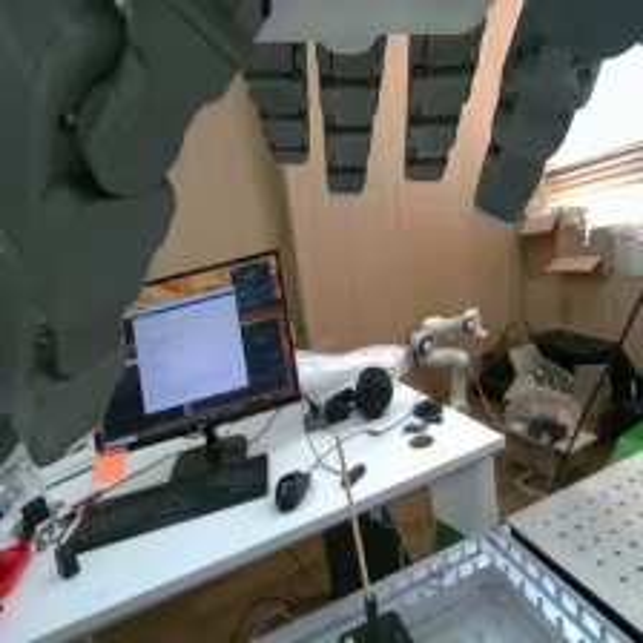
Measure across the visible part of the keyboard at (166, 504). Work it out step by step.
Actual size ≈ 42.0 cm
Edges: (75, 532), (265, 474)
Apparent size = √((265 - 75)² + (532 - 474)²) = 199 px
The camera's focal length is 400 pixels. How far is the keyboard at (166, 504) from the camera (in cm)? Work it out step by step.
Depth = focal length · actual size / apparent size = 400 · 42.0 / 199 = 84.4 cm
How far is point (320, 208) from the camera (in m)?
2.52
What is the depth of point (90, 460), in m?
1.23
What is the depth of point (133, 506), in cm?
90.0
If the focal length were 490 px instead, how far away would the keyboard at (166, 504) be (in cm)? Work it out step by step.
Depth = focal length · actual size / apparent size = 490 · 42.0 / 199 = 103.4 cm
